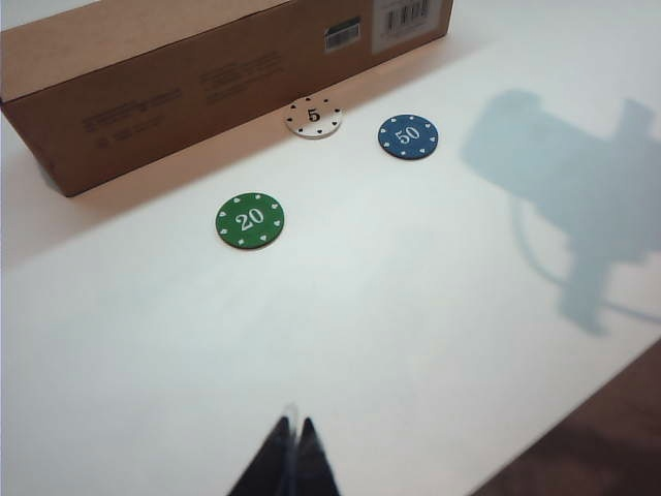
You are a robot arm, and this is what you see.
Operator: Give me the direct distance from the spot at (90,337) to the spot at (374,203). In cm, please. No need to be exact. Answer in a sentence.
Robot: The distance separating the spot at (90,337) and the spot at (374,203) is roughly 16 cm.
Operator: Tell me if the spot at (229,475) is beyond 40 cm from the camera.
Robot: nope
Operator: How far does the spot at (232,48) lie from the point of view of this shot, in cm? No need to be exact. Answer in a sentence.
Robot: From the lens, the spot at (232,48) is about 27 cm away.
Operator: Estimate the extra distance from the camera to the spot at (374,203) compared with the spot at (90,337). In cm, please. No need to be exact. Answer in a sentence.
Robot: The additional distance from the camera to the spot at (374,203), beyond the spot at (90,337), is 4 cm.
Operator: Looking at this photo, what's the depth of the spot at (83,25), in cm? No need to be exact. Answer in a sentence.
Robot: From the viewpoint of this photo, the spot at (83,25) is 25 cm away.
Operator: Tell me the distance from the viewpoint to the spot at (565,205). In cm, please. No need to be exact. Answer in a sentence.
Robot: The range from the camera to the spot at (565,205) is 27 cm.
